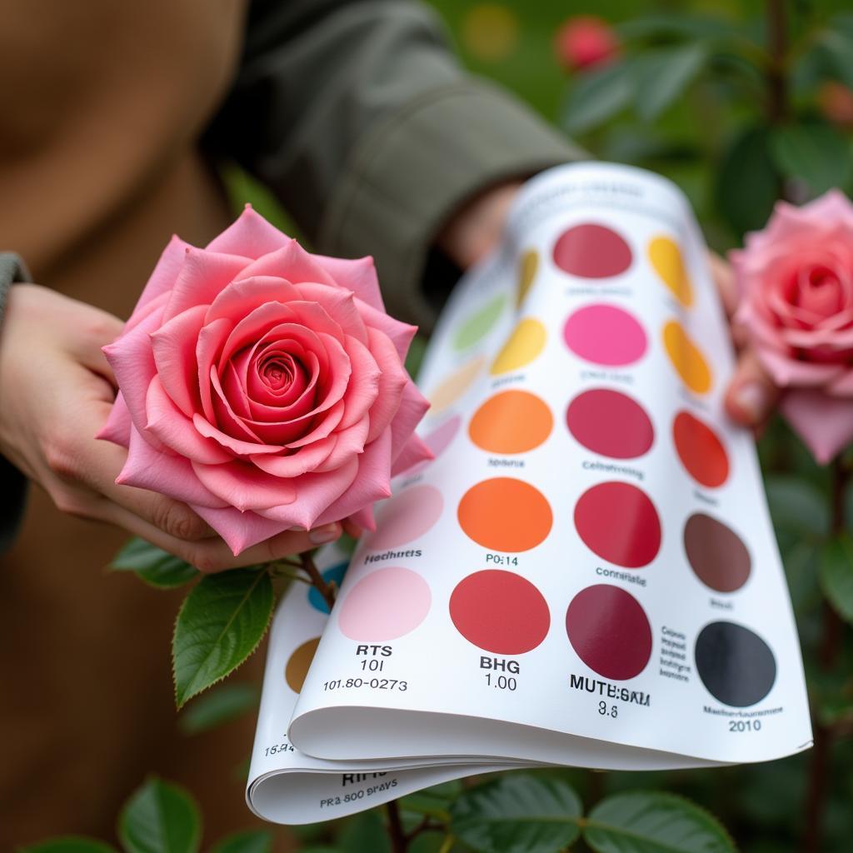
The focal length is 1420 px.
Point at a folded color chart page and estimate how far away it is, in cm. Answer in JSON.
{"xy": [556, 532], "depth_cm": 51.3}
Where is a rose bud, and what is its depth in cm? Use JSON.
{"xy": [262, 386], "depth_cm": 46.1}
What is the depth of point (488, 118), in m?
0.732
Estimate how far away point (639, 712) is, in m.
0.490
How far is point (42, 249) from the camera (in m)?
0.663
